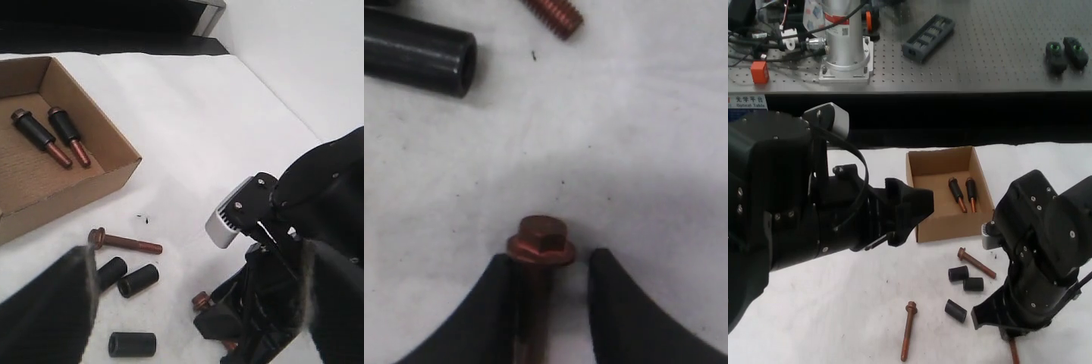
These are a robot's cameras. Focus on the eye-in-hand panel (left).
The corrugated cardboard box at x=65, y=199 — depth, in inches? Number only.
12.4

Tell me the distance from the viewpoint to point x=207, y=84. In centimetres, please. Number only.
64.4

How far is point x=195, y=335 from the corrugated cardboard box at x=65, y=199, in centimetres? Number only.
16.5

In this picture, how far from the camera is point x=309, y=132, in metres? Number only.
0.732

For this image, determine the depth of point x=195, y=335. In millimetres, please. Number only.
339

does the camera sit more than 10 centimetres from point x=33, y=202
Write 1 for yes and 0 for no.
1

